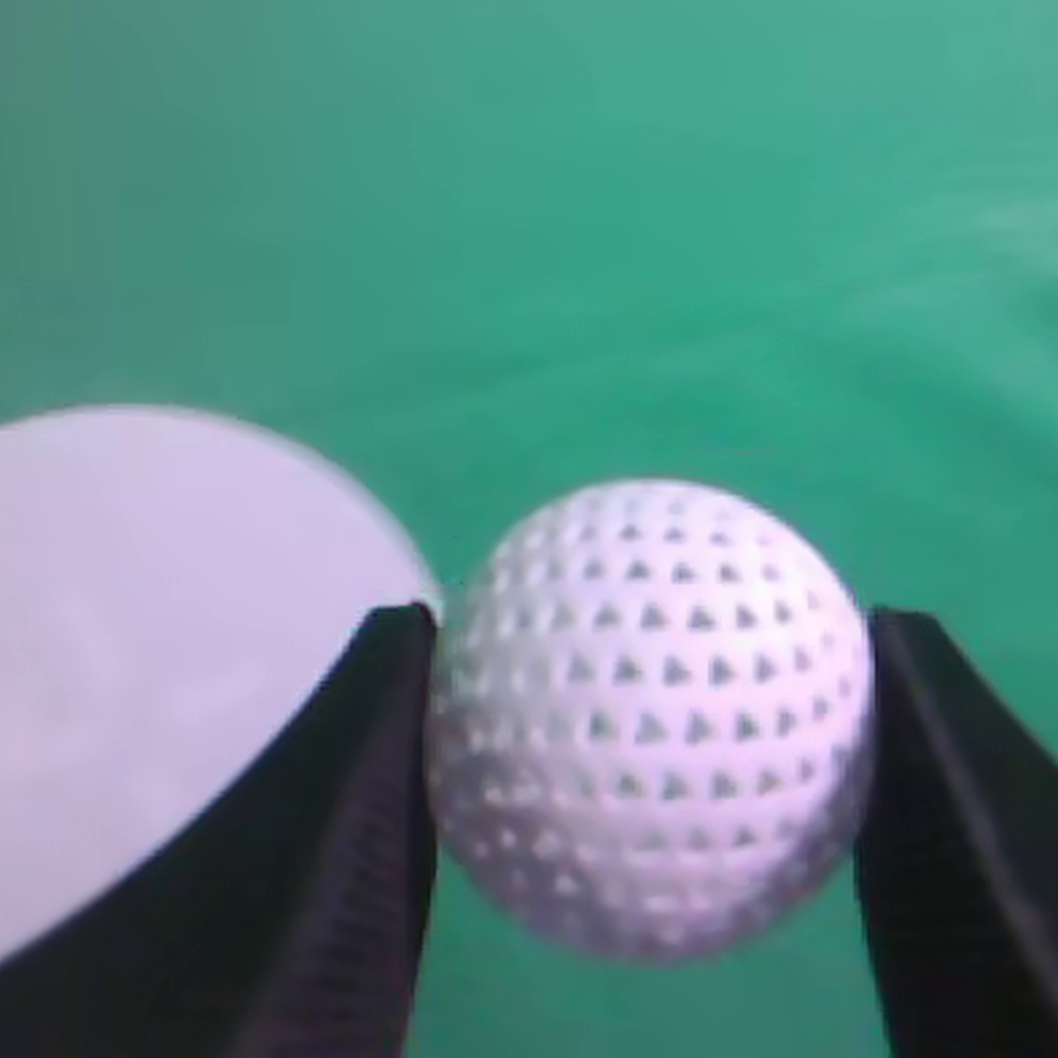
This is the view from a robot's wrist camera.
Before I do anything, I need to know how wide the white dimpled ball is. In cm, please. A rough figure will do. Format: JSON
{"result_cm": 3}
What's the z-distance of the round white plate from the camera? In cm, please. A rough figure will do. Format: JSON
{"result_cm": 25}
Find the distance between the white dimpled ball and the camera. In cm, please. A rough figure will do. Format: JSON
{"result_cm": 10}
The green table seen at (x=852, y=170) from the round white plate seen at (x=28, y=682), distance? In cm, please. A rough figure will do. Format: JSON
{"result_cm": 18}
